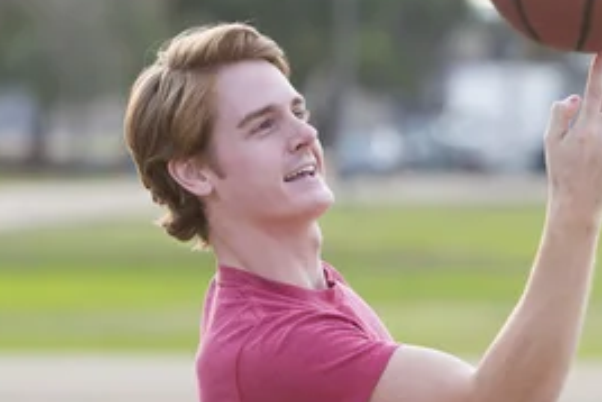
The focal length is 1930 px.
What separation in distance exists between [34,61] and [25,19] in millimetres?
20508

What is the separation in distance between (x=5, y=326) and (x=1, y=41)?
45.7m

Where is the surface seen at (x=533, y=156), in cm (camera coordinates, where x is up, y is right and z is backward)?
(144, 745, -6150)

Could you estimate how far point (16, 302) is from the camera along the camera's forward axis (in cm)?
2241

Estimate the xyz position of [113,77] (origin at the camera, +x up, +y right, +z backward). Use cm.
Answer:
(336, -510, -5253)

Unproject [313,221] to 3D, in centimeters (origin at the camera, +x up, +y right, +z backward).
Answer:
(-4, 2, -350)

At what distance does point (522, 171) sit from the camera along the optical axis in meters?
61.7

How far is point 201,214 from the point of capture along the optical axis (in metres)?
3.61

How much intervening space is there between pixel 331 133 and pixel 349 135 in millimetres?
16620

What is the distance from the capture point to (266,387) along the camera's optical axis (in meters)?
3.25

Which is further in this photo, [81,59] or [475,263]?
[81,59]

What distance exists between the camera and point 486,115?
211 ft

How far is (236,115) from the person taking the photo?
3.45 meters

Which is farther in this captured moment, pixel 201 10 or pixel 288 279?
pixel 201 10

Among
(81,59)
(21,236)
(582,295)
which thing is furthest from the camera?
(81,59)

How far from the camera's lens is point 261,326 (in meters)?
3.33

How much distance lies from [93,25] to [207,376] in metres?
37.8

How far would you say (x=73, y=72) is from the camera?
50526 mm

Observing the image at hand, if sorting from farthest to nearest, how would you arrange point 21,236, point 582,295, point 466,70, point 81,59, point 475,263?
1. point 466,70
2. point 81,59
3. point 21,236
4. point 475,263
5. point 582,295

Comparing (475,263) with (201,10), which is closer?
(475,263)

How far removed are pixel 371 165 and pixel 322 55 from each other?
9529 mm

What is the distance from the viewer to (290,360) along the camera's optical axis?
3.23 m

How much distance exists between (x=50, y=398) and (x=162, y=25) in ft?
154
